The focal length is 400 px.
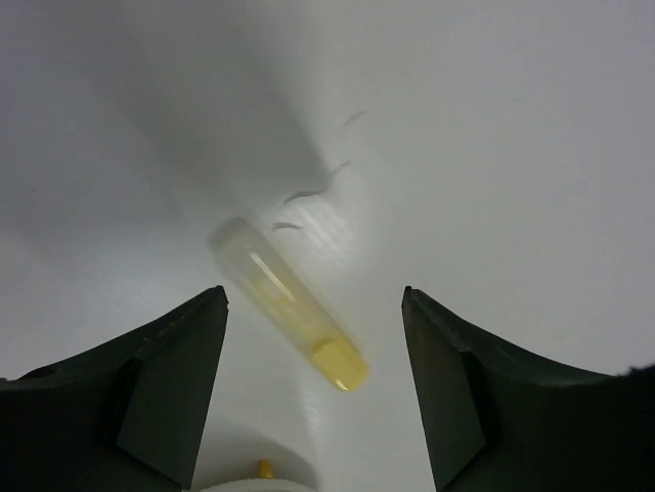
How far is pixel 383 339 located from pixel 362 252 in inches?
2.54

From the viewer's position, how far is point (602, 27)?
0.197 meters

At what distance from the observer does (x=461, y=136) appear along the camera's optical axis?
19.9 cm

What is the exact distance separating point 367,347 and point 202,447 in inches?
4.53

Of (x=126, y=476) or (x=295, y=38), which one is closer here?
(x=126, y=476)

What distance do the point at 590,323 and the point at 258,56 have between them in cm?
30.2

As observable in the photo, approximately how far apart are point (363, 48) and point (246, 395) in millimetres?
190

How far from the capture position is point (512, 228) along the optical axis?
236 millimetres

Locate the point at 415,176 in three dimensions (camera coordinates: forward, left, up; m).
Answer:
(0.201, -0.042, 0.035)

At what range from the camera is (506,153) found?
0.212 meters

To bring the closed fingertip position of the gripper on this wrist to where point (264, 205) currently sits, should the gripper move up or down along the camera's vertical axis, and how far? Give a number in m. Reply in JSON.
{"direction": "up", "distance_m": 0.037}

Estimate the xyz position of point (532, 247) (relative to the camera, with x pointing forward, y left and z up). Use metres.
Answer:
(0.249, -0.125, -0.001)

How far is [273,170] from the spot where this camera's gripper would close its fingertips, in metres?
0.062

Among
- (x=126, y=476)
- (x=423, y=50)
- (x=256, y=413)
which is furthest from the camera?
(x=256, y=413)

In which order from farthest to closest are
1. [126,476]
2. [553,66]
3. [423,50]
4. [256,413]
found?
1. [256,413]
2. [553,66]
3. [423,50]
4. [126,476]

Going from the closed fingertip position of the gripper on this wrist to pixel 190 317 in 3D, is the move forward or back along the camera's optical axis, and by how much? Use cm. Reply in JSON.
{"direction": "back", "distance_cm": 3.7}

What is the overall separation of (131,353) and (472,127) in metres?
0.180

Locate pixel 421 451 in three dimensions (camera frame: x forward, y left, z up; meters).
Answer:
(0.310, -0.070, -0.159)

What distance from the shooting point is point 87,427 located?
0.064m

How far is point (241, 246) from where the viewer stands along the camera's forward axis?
0.617 ft

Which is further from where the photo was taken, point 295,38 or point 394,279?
point 394,279

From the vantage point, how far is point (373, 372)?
254 millimetres

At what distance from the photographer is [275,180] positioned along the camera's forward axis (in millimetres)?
180

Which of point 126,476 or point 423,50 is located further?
point 423,50

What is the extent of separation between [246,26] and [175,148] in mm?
54

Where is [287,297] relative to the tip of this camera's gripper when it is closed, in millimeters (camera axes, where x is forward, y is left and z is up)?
(57, 16, -8)

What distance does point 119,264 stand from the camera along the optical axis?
17.4cm
